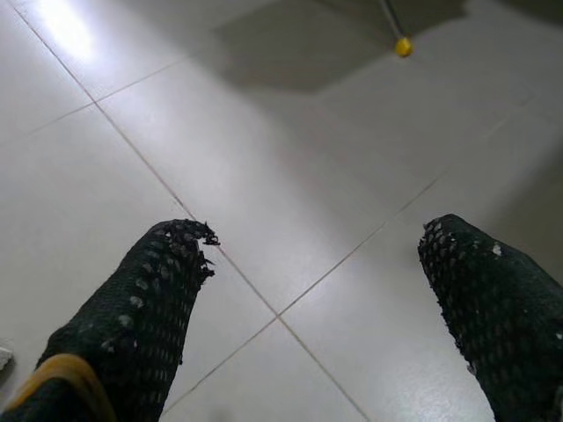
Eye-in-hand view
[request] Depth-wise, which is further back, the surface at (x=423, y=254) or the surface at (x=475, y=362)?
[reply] I think the surface at (x=423, y=254).
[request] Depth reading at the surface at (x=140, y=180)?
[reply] Looks like 608 millimeters.
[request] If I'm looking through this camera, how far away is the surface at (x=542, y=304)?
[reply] 61 millimeters from the camera.
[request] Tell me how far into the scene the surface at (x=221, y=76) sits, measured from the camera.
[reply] 766 millimeters or so.
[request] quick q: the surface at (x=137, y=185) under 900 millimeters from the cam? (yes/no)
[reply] Yes.
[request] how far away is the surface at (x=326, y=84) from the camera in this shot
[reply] Maybe 738 millimeters.
